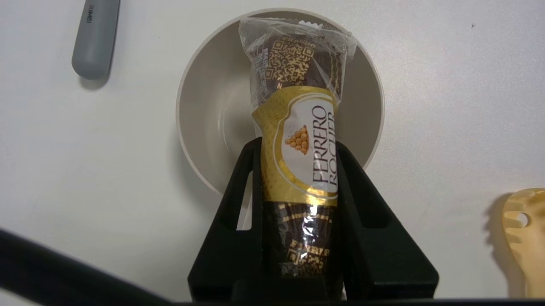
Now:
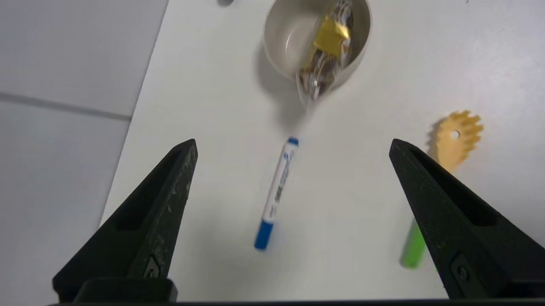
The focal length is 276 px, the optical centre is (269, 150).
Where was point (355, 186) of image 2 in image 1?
out of view
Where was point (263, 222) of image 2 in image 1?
out of view
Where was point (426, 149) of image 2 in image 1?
[490, 251]
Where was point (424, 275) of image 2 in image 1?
out of view
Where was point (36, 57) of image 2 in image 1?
out of view
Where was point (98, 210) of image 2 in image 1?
out of view
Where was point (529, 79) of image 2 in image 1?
out of view
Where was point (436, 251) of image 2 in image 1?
on the gripper
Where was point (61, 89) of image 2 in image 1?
out of view
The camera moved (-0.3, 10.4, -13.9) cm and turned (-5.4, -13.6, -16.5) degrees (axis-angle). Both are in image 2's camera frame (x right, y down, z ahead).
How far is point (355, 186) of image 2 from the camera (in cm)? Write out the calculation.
Match in image 1: out of view, so can't triangulate
Depth ≈ 32.4 cm
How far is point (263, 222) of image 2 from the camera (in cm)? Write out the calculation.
Match in image 1: out of view, so can't triangulate
Depth ≈ 35.0 cm
